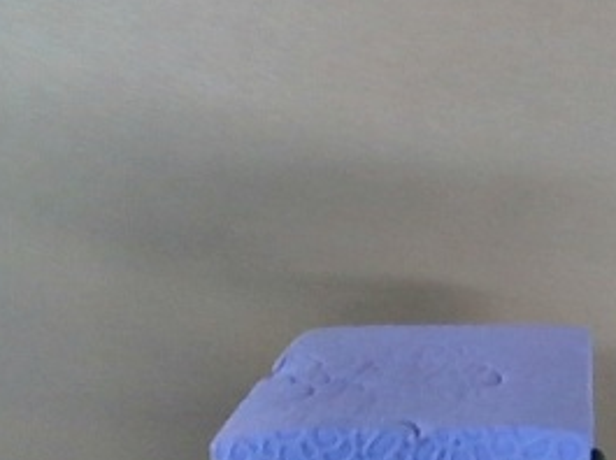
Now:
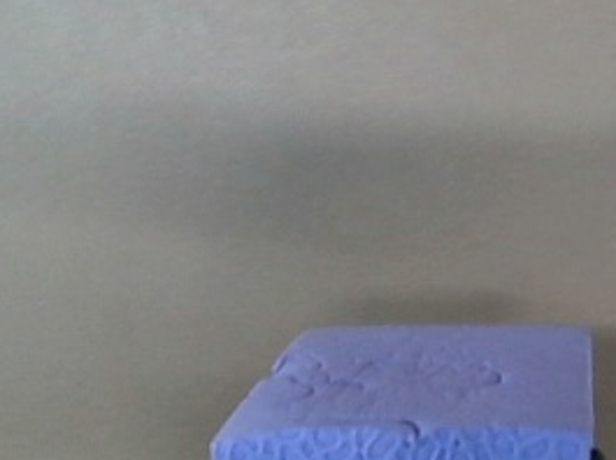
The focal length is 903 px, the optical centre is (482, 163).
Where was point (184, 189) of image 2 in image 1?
[35, 286]
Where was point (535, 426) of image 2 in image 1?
moved
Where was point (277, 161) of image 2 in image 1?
[123, 270]
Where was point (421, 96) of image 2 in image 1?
[256, 227]
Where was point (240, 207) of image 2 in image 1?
[85, 308]
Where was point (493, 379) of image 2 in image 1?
moved
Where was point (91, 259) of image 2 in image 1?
out of view
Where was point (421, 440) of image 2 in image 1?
moved
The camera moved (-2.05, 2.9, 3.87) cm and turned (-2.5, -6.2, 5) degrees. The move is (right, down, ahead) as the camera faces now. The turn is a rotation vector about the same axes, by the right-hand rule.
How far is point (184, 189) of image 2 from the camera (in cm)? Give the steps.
Same point in image 1: (35, 286)
Lens distortion: small
Without the rotation = (35, 286) rotated by (2.5, 6.2, -5) degrees = (163, 274)
Shift in y = 274 - 189 = 85 px
Pixels from centre = 274 - 163 = 111 px
Depth = (focal length * move down - pixels from centre * move ahead) / shift = (903 * 2.9 - 111 * 3.87) / 85 = (2618.7 - 429.57) / 85 = 2189.13 / 85 = 25.8 cm
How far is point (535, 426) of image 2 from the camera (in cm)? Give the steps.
Same point in image 1: it moved, so can't triangulate
Estimated depth ≈ 12.7 cm
